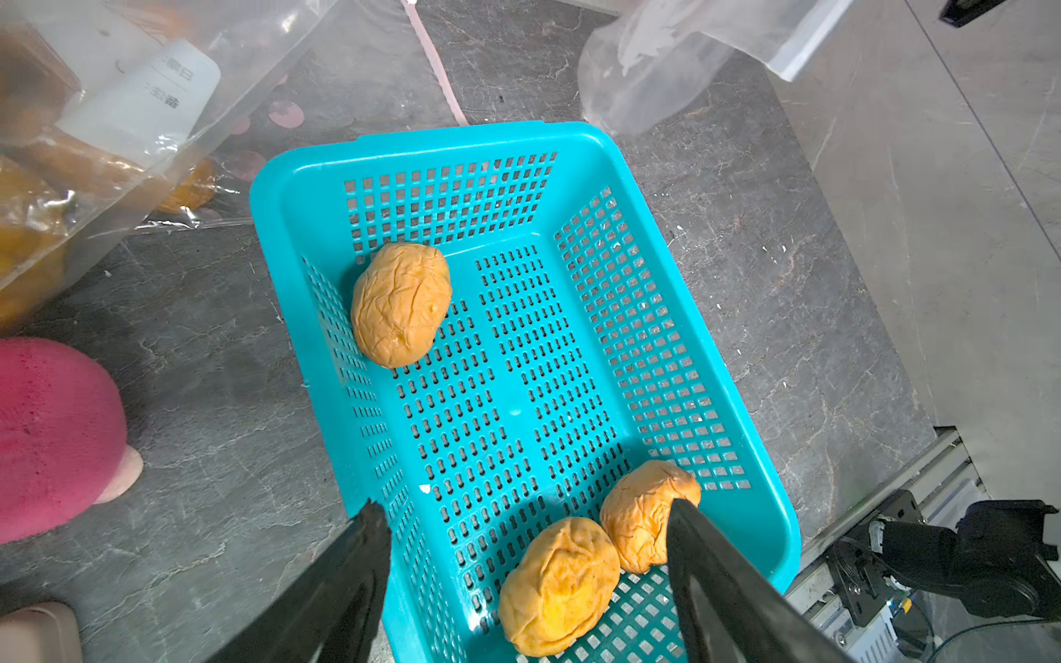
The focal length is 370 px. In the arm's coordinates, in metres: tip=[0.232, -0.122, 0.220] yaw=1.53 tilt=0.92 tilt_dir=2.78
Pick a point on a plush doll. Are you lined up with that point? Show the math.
Plush doll: at (101, 463)
Where the gripper would land if it went straight down: (423, 496)
Offset right in the picture: about -0.169 m
Offset up in the picture: about 0.019 m
Picture right, in the arm's axes = (cos(yaw), sin(yaw)) = (cos(1.53), sin(1.53)) = (0.041, 0.999)
Picture up, in the arm's axes = (-sin(yaw), cos(yaw)) = (-0.999, 0.041)
Move = offset right * picture right + offset up * picture up = -0.169 * (0.041, 0.999) + 0.019 * (-0.999, 0.041) = (-0.026, -0.168) m
Target = tip + move = (0.232, -0.122) + (-0.026, -0.168) = (0.206, -0.290) m
Length of the move = sqrt((-0.026)^2 + (-0.168)^2) = 0.170 m
Lined up (within 0.02 m)? 0.170 >= 0.02, so no
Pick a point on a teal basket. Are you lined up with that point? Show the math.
Teal basket: at (569, 380)
Where the gripper would land if it went straight down: (423, 496)
Offset right in the picture: about 0.122 m
Offset up in the picture: about 0.089 m
Picture right, in the arm's axes = (cos(yaw), sin(yaw)) = (cos(1.53), sin(1.53)) = (0.041, 0.999)
Picture up, in the arm's axes = (-sin(yaw), cos(yaw)) = (-0.999, 0.041)
Move = offset right * picture right + offset up * picture up = 0.122 * (0.041, 0.999) + 0.089 * (-0.999, 0.041) = (-0.084, 0.126) m
Target = tip + move = (0.232, -0.122) + (-0.084, 0.126) = (0.148, 0.004) m
Length of the move = sqrt((-0.084)^2 + 0.126^2) = 0.151 m
Lined up (within 0.02 m)? 0.151 >= 0.02, so no
